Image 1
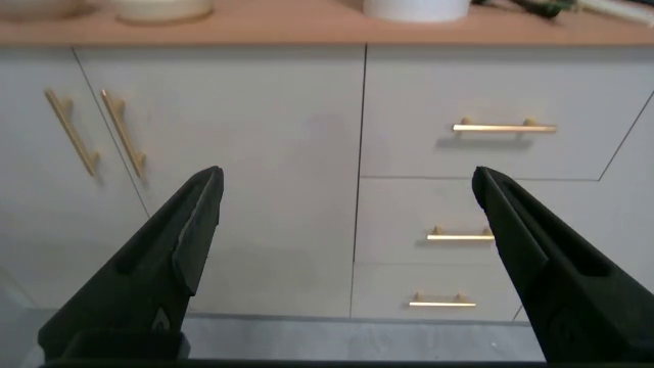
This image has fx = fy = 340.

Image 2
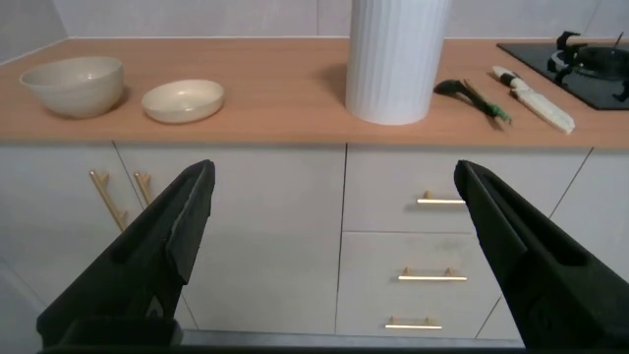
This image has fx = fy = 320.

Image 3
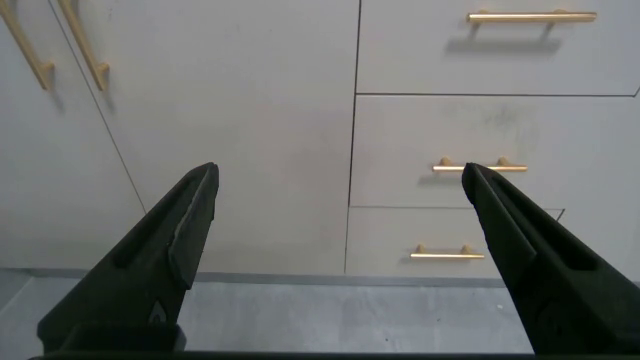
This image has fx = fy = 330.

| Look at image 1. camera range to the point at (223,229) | 624 mm |
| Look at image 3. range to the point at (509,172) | 524 mm |
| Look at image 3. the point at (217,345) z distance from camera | 710 mm |
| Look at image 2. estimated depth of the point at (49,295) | 839 mm |
